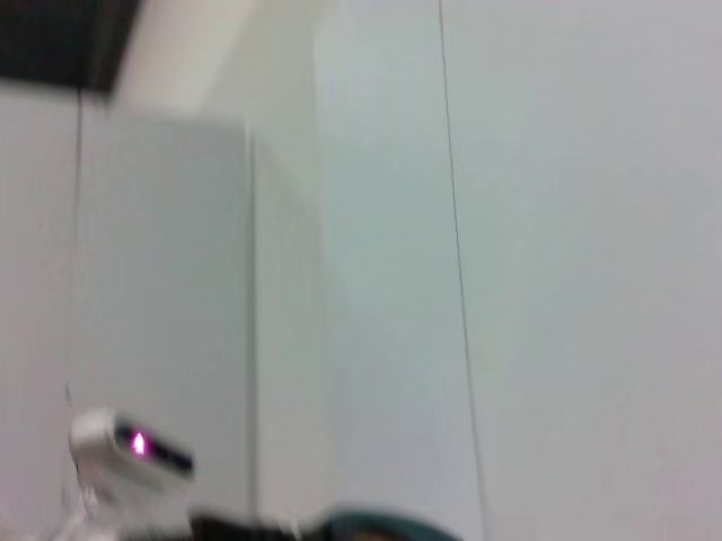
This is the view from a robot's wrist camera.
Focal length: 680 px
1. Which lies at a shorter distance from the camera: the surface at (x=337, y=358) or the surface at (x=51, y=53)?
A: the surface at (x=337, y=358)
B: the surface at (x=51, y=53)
A: the surface at (x=337, y=358)
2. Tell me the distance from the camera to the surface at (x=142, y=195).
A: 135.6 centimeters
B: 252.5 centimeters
A: 135.6 centimeters
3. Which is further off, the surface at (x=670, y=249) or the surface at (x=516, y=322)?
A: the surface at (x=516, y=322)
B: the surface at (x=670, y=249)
A: the surface at (x=516, y=322)
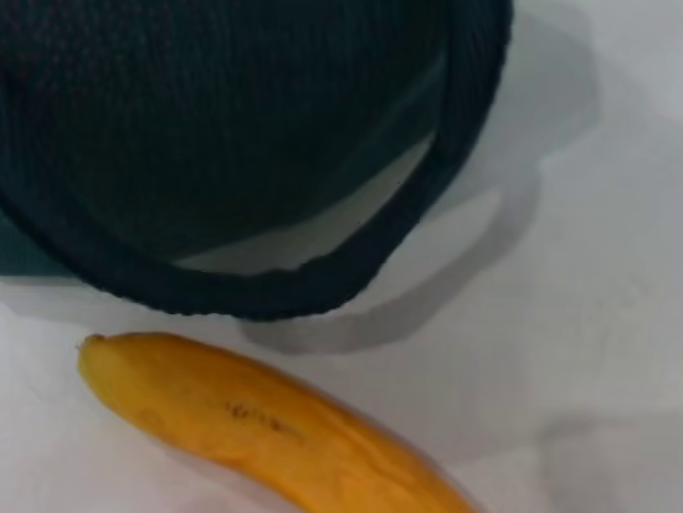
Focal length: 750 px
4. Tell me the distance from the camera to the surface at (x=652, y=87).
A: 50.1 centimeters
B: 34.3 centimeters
B: 34.3 centimeters
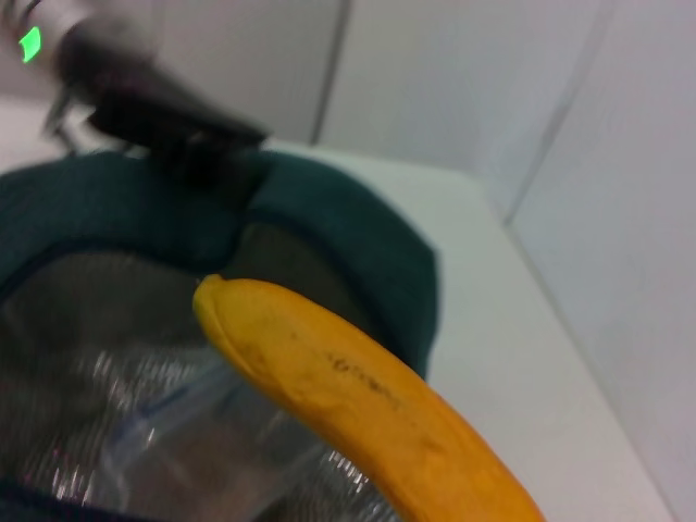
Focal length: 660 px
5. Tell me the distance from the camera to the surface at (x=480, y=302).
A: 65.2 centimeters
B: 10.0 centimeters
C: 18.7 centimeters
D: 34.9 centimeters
A: 65.2 centimeters
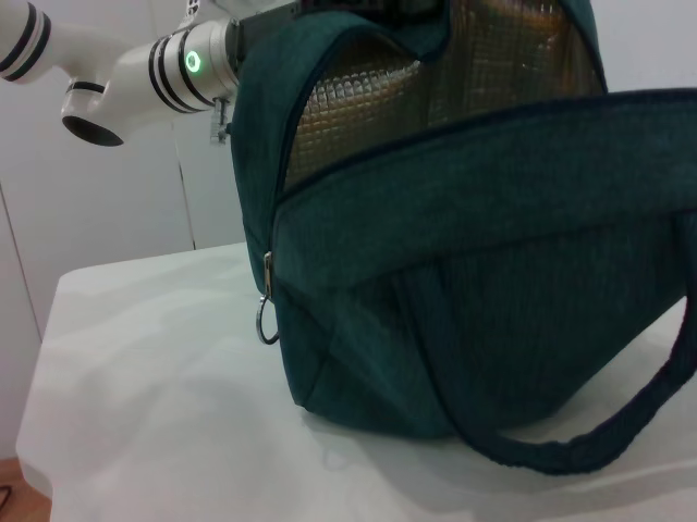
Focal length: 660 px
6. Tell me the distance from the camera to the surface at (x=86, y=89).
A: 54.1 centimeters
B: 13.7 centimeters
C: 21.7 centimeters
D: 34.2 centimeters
A: 54.1 centimeters
